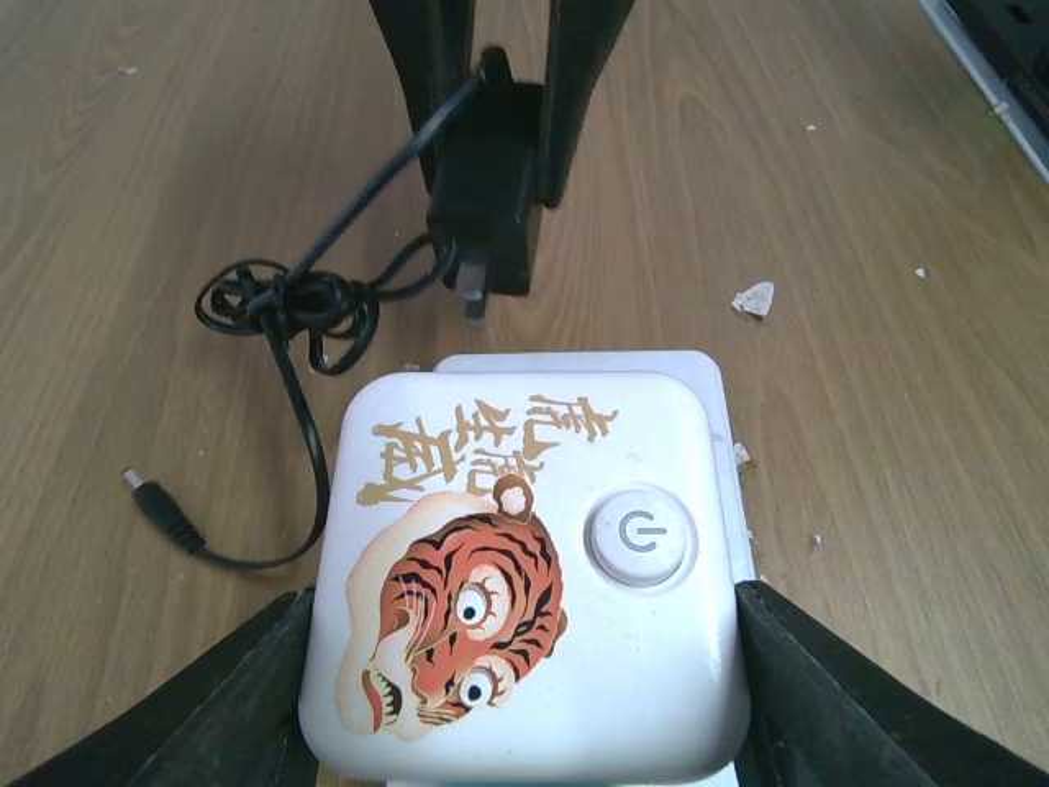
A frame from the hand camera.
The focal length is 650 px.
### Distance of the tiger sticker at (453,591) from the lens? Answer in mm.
It's about 82 mm away.

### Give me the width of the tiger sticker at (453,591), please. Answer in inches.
Probably around 1.1 in.

